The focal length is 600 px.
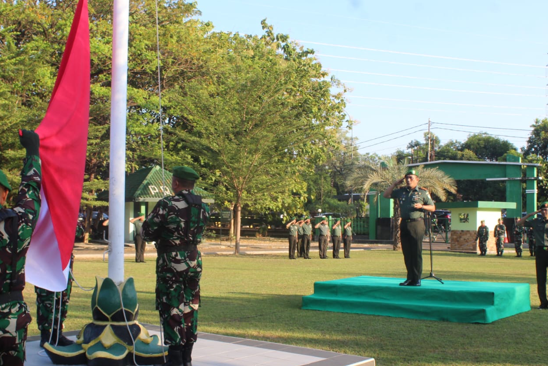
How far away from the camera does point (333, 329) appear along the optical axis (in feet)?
28.1

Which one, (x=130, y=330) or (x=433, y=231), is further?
(x=433, y=231)

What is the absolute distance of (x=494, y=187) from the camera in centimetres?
5684

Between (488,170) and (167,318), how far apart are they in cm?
3963

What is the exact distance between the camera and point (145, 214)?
32.7m

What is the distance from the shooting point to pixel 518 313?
1023cm

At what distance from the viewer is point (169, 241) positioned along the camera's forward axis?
565 cm

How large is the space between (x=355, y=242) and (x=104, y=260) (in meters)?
24.9

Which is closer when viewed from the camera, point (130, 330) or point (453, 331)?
point (130, 330)

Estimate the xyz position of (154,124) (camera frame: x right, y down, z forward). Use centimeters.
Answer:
(-637, -310, 3206)

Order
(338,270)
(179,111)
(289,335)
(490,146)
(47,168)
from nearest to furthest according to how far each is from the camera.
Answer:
(47,168), (289,335), (338,270), (179,111), (490,146)

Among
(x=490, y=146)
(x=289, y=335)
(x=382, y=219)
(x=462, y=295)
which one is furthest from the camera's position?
(x=490, y=146)

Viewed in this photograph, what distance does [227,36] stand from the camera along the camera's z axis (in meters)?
38.2

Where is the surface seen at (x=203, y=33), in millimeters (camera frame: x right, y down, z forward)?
(-4234, -8885, 36181)

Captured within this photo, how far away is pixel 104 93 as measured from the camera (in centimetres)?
2860

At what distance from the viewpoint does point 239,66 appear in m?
26.2

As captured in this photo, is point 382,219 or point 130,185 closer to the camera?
point 130,185

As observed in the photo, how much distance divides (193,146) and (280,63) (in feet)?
30.1

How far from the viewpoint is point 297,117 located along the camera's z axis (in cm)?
3360

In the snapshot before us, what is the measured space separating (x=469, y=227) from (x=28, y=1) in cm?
2528

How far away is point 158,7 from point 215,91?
20.6 feet

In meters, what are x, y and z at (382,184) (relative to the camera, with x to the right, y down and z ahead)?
(6.35, 0.09, 35.38)

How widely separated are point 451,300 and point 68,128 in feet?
21.6
